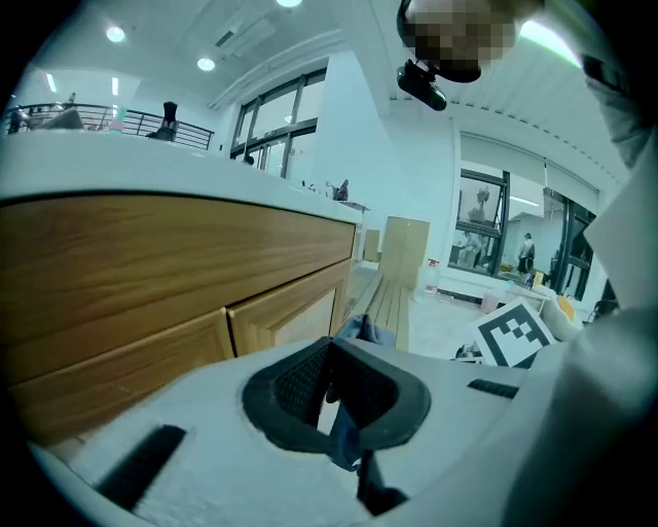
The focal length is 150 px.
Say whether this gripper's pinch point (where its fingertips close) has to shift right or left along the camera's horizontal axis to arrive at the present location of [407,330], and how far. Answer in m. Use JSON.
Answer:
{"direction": "right", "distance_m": 0.576}

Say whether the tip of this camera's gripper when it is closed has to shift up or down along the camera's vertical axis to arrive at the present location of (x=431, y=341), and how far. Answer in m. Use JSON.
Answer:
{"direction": "down", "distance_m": 0.567}

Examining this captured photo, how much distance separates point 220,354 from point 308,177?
129.19 inches

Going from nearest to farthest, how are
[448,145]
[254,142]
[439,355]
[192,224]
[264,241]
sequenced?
[192,224] → [264,241] → [439,355] → [448,145] → [254,142]

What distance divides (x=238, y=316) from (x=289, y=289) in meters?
0.06

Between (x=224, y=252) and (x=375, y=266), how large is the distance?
2280 mm

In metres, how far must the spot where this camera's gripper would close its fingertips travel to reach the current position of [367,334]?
0.10

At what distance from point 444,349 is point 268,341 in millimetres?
1335

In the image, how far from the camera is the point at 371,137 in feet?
6.60

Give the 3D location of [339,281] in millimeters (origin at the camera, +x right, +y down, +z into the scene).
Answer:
(23, 40, 305)

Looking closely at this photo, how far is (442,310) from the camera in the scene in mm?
1491

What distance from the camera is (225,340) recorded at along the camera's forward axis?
3.85 inches

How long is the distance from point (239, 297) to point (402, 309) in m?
1.50

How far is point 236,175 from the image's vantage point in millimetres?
84

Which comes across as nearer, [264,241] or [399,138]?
[264,241]

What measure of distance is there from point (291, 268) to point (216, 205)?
97mm

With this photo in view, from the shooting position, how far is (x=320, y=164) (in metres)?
2.45

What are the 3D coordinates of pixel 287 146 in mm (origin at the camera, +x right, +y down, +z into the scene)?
(-915, -2589, 2965)

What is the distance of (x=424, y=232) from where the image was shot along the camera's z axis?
1924 millimetres

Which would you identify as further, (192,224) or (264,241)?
(264,241)

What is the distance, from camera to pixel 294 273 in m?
0.17

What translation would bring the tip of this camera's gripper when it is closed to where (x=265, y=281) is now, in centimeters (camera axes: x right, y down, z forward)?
(-6.3, -3.6, 2.2)

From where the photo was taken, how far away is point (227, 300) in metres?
0.10

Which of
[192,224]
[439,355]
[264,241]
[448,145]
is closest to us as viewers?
[192,224]

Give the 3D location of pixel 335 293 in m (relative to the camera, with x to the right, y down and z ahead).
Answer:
(0.015, 0.066, 0.310)

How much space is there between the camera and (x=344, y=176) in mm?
2308

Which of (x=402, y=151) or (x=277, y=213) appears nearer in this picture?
(x=277, y=213)
